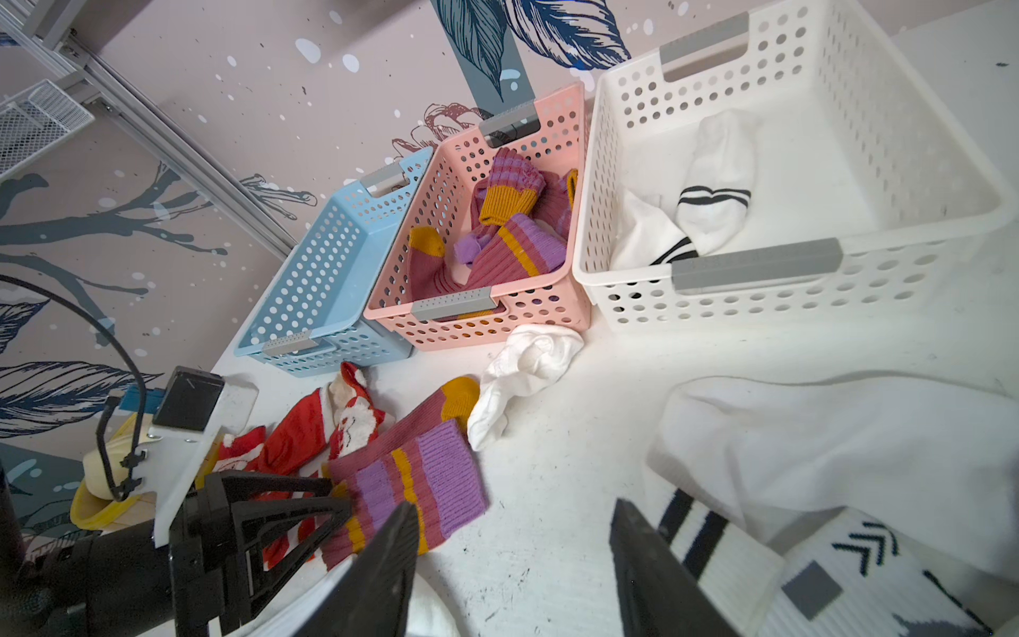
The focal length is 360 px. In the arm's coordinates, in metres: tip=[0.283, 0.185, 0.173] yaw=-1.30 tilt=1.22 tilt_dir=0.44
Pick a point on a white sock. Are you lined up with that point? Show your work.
White sock: at (723, 169)
Spot straight below the gripper: (628, 594)
Offset right in the picture ~ 0.153 m
Offset up in the picture ~ 0.292 m
Picture right, in the arm's axes = (cos(yaw), sin(yaw)) = (cos(-1.30), sin(-1.30)) = (0.267, -0.964)
Picture up, in the arm's axes = (-sin(yaw), cos(yaw)) = (0.964, 0.267)
Move = offset right * picture right + offset up * picture up = 0.153 * (0.267, -0.964) + 0.292 * (0.964, 0.267) = (0.322, -0.070) m
New position = tip + move = (0.283, 0.185) + (0.322, -0.070) = (0.605, 0.115) m
Length of the move = sqrt(0.322**2 + (-0.070)**2) = 0.330 m
Lined up (within 0.02 m)? 0.330 >= 0.02, so no
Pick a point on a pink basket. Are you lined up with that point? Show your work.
Pink basket: at (539, 299)
Spot straight below the gripper: (628, 594)
Offset right in the picture ~ -0.023 m
Offset up in the picture ~ 0.174 m
Picture right, in the arm's axes = (cos(yaw), sin(yaw)) = (cos(-1.30), sin(-1.30)) = (0.267, -0.964)
Picture up, in the arm's axes = (-sin(yaw), cos(yaw)) = (0.964, 0.267)
Move = offset right * picture right + offset up * picture up = -0.023 * (0.267, -0.964) + 0.174 * (0.964, 0.267) = (0.162, 0.069) m
New position = tip + move = (0.283, 0.185) + (0.162, 0.069) = (0.445, 0.254) m
Length of the move = sqrt(0.162**2 + 0.069**2) = 0.176 m
Lined up (within 0.02 m)? 0.176 >= 0.02, so no
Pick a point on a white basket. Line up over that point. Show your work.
White basket: at (879, 189)
Spot straight below the gripper: (628, 594)
Offset right in the picture ~ 0.230 m
Offset up in the picture ~ 0.214 m
Picture right, in the arm's axes = (cos(yaw), sin(yaw)) = (cos(-1.30), sin(-1.30)) = (0.267, -0.964)
Picture up, in the arm's axes = (-sin(yaw), cos(yaw)) = (0.964, 0.267)
Move = offset right * picture right + offset up * picture up = 0.230 * (0.267, -0.964) + 0.214 * (0.964, 0.267) = (0.268, -0.165) m
New position = tip + move = (0.283, 0.185) + (0.268, -0.165) = (0.551, 0.020) m
Length of the move = sqrt(0.268**2 + (-0.165)**2) = 0.315 m
Lined up to begin with (within 0.02 m)? 0.315 >= 0.02, so no
